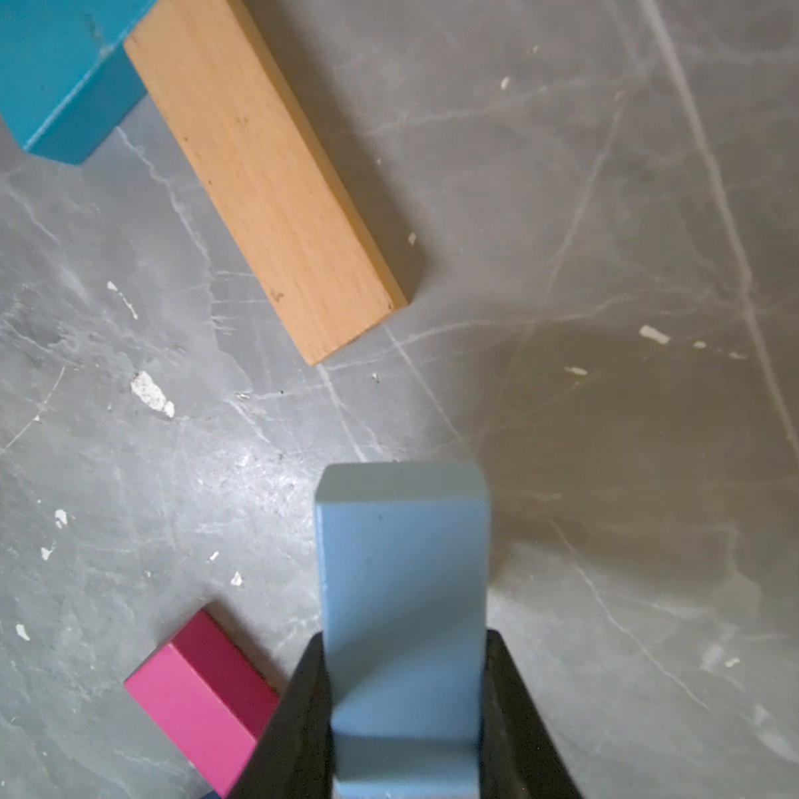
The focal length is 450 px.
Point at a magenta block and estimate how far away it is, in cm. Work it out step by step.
Location: (198, 686)
Endpoints: (171, 739), (252, 667)
Span in pixels = sqrt((252 - 171)**2 + (739 - 667)**2) = 108 px
True span ~ 3.3 cm
Depth = focal length * true span / span in pixels = 450 * 3.3 / 108 = 13.8 cm
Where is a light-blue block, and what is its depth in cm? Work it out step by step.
Location: (403, 517)
Endpoints: (323, 630), (485, 628)
Span in pixels = sqrt((485 - 323)**2 + (630 - 628)**2) = 162 px
True span ~ 2.8 cm
Depth = focal length * true span / span in pixels = 450 * 2.8 / 162 = 7.8 cm
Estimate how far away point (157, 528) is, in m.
0.143
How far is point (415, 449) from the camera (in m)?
0.118
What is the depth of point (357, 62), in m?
0.102
